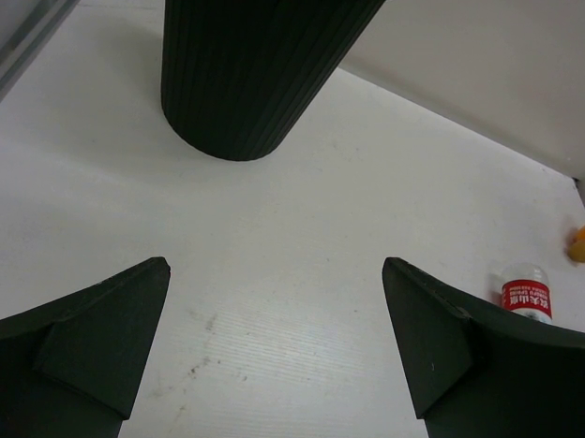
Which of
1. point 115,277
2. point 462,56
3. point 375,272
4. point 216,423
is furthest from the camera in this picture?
point 462,56

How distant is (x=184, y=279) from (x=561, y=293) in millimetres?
665

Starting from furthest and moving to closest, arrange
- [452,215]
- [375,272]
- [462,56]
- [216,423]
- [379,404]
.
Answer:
[462,56] → [452,215] → [375,272] → [379,404] → [216,423]

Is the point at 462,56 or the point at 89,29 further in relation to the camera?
the point at 462,56

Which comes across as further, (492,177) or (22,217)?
(492,177)

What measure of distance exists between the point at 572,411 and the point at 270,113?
1.320 ft

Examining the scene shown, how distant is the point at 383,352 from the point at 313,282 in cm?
12.4

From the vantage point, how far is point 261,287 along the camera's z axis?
0.428 m

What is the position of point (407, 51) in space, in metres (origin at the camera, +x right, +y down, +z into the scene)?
(0.224, -0.326, 0.713)

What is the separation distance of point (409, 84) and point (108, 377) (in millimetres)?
802

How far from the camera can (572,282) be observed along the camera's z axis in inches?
27.19

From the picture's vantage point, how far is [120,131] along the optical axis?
45.2 centimetres

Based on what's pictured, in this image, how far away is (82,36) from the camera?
1.640ft

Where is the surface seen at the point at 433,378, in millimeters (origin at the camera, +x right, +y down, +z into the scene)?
(39, 44, 99)

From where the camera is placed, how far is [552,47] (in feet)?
2.214

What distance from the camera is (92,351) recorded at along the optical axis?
9.0 centimetres

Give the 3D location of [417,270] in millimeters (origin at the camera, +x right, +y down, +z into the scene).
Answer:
(42, 18, 123)

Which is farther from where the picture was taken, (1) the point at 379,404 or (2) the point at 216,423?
(1) the point at 379,404

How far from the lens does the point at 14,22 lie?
47.3 centimetres

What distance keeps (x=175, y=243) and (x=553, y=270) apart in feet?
2.245

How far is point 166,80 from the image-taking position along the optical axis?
441mm

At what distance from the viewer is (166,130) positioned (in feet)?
1.575

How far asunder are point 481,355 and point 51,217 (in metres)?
0.413
